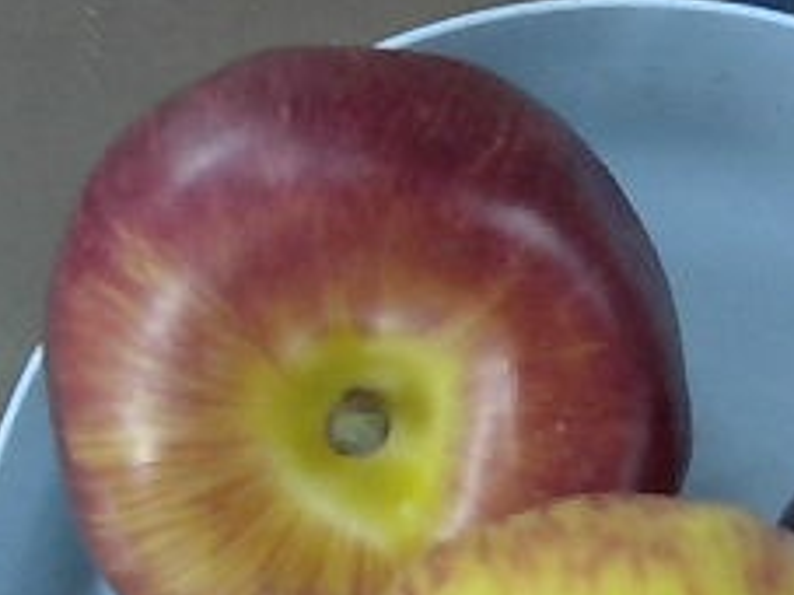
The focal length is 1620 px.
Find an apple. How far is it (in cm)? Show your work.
Location: (362, 316)
Edge pixels: (79, 513), (608, 171)
Apparent size = sqrt((608 - 79)^2 + (513 - 171)^2) = 630 px
Actual size ≈ 6.9 cm
Distance = focal length * actual size / apparent size = 1620 * 6.9 / 630 = 17.7 cm
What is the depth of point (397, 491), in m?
0.171
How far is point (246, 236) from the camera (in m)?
0.169
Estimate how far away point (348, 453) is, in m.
0.170
